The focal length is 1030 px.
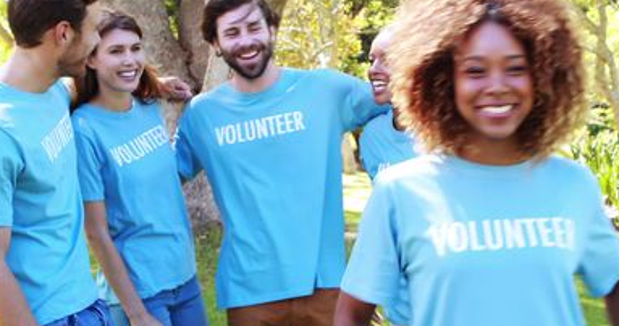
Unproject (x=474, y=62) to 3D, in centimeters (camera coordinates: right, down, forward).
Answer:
(34, -21, 214)

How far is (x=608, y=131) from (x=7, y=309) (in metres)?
18.5

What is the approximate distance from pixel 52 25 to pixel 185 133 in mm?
1065

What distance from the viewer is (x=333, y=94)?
3.84 metres

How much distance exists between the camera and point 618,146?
13.3m

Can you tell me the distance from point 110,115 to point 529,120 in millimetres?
1743

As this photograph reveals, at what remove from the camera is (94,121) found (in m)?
3.44

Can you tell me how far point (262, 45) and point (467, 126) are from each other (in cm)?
169

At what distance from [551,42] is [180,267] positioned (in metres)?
1.82

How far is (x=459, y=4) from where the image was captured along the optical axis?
216 centimetres

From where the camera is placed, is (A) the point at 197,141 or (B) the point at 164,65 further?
(B) the point at 164,65

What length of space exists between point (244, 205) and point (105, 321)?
0.86 meters

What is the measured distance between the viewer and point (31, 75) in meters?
2.85

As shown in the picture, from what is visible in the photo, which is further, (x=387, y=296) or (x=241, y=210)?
(x=241, y=210)

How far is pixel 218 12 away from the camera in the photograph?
3.77 metres

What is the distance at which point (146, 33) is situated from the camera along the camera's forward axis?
9539 mm

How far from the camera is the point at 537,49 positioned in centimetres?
214

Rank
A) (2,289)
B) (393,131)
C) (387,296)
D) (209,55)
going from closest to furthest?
(387,296) < (2,289) < (393,131) < (209,55)

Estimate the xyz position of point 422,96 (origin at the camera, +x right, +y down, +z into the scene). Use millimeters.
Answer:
(246, -146, 2236)

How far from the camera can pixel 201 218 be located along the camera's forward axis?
1014cm

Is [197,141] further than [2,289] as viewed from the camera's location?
Yes

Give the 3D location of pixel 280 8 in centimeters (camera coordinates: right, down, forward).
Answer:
(-24, -130, 874)

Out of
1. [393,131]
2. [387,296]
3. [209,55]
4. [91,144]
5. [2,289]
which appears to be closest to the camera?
[387,296]
